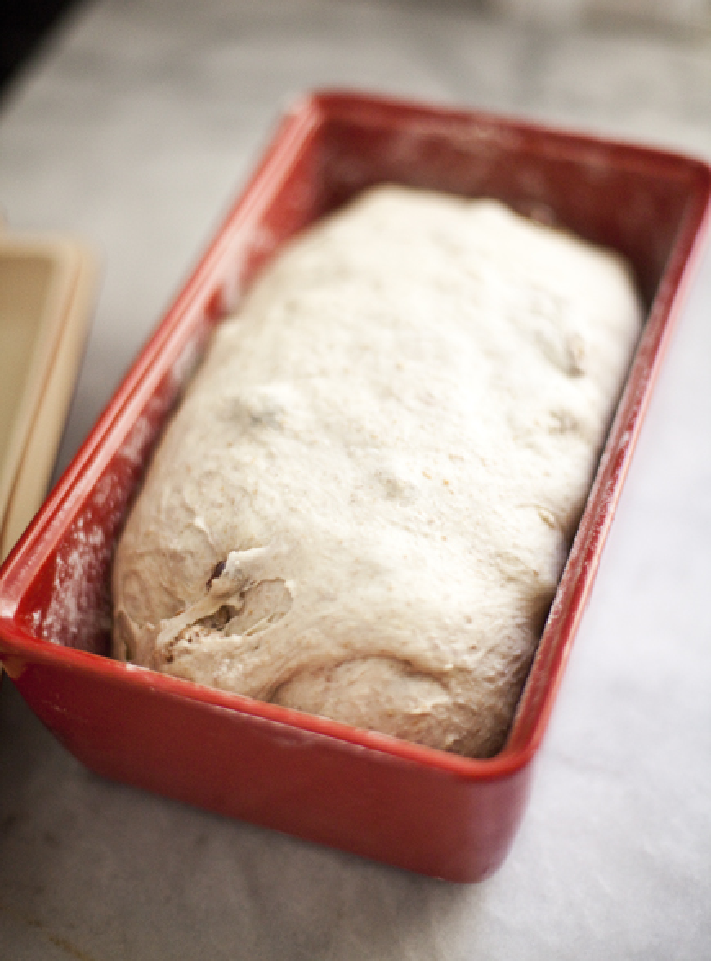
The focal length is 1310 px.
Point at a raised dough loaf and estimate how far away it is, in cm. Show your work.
Pixel: (383, 471)
Edges: (245, 692), (535, 226)
Apparent size = sqrt((535 - 245)^2 + (692 - 226)^2) = 549 px
Actual size ≈ 14.5 cm
Distance = focal length * actual size / apparent size = 1310 * 14.5 / 549 = 34.6 cm
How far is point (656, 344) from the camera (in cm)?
36.4
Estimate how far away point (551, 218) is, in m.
0.444
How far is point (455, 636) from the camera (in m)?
0.318
